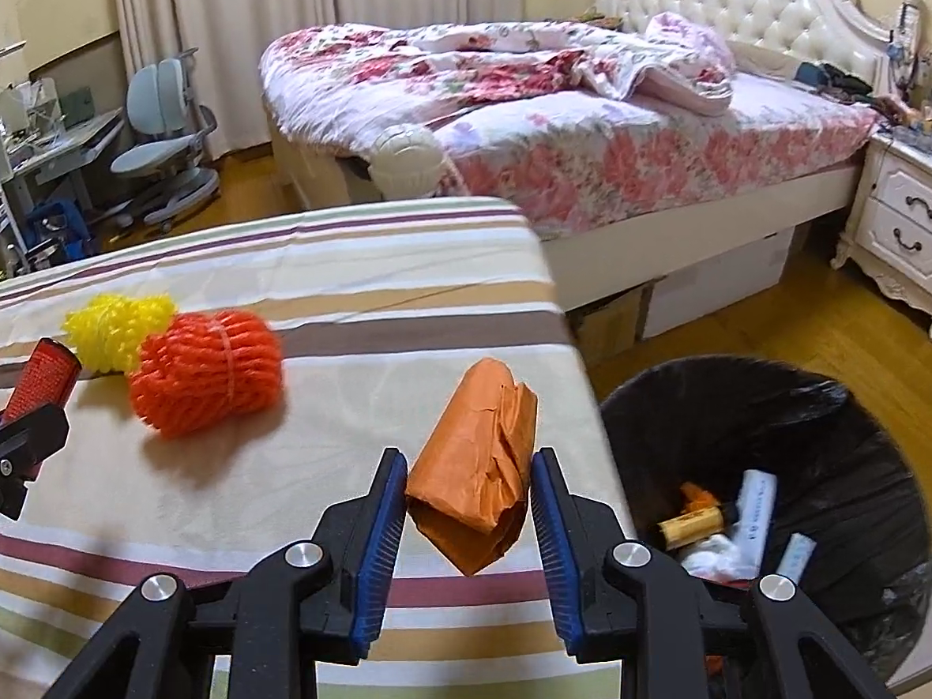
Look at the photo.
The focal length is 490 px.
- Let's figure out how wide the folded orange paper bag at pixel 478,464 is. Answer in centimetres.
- 3 centimetres
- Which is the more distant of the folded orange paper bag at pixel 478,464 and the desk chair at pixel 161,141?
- the desk chair
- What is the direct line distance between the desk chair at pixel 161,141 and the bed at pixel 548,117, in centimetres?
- 212 centimetres
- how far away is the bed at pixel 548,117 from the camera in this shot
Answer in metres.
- 0.67 metres
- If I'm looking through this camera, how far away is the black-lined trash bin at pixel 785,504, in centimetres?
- 32 centimetres
